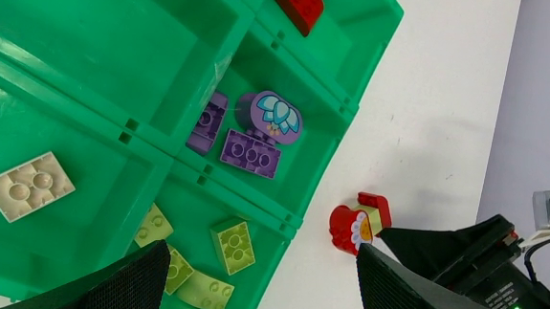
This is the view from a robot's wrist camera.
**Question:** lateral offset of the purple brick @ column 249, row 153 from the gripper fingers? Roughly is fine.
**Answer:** It's 2 cm left.

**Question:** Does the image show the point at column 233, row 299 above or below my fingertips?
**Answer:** In the image, the point at column 233, row 299 is below the fingertips.

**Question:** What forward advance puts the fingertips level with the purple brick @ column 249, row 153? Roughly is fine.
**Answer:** About 19 cm, forward only.

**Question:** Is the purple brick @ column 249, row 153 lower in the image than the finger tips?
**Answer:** No.

